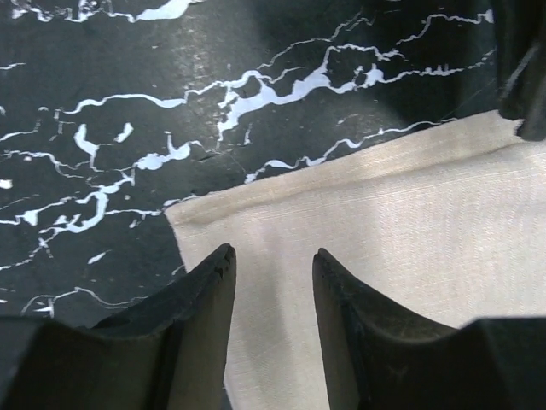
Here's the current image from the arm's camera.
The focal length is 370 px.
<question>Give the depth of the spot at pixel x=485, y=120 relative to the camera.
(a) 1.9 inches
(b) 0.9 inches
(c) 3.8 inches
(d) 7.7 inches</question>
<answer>(d) 7.7 inches</answer>
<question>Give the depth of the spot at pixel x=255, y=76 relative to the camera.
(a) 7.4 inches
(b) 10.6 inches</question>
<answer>(a) 7.4 inches</answer>
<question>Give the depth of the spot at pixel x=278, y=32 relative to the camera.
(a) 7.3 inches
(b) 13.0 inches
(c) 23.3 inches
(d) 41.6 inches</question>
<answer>(a) 7.3 inches</answer>
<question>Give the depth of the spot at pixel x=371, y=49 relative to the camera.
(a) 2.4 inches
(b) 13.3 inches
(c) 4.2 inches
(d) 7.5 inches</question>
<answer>(d) 7.5 inches</answer>
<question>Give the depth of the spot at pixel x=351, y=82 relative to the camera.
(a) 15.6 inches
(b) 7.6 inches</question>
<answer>(b) 7.6 inches</answer>
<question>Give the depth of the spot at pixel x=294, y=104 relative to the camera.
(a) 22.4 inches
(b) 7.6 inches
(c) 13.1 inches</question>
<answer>(b) 7.6 inches</answer>
